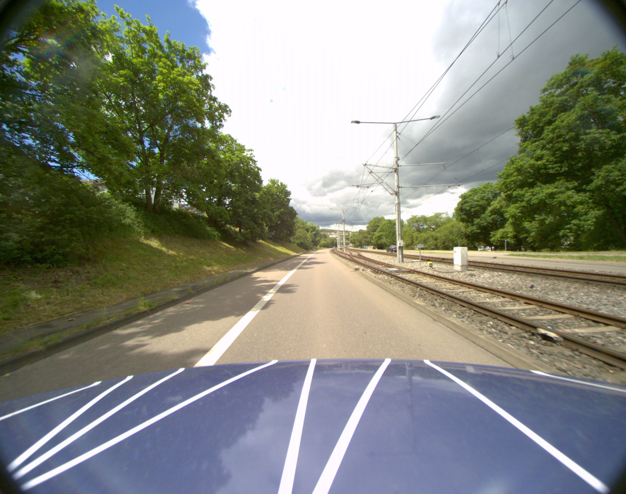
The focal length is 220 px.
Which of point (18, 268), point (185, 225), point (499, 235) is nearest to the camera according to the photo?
point (18, 268)

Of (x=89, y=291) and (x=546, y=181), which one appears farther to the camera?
(x=546, y=181)

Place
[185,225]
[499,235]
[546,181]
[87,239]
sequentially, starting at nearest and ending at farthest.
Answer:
[87,239] < [185,225] < [546,181] < [499,235]

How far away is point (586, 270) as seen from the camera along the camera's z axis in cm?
1104

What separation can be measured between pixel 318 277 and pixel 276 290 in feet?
12.4

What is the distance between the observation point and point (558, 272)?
9.88 meters

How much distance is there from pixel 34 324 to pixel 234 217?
22903mm

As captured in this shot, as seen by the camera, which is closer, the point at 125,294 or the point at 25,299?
the point at 25,299

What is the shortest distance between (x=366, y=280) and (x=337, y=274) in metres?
3.07

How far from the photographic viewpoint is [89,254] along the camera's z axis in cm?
856

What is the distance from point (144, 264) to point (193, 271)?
207 centimetres

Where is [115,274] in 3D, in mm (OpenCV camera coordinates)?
(-7261, 908, 8026)

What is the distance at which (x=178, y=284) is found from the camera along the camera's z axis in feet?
30.0

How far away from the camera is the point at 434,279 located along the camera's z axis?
931 centimetres

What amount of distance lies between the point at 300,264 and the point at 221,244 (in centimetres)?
803

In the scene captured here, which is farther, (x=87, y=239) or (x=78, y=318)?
(x=87, y=239)

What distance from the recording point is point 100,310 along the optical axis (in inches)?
224

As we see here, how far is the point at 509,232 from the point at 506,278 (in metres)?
50.0

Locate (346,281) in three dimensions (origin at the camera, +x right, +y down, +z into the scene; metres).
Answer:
(1.53, 1.50, 10.40)

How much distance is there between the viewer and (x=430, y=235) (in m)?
52.1

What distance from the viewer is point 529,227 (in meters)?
43.4

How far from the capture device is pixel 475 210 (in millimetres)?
51276

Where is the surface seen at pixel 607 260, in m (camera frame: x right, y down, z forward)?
(17.29, 0.66, 12.98)
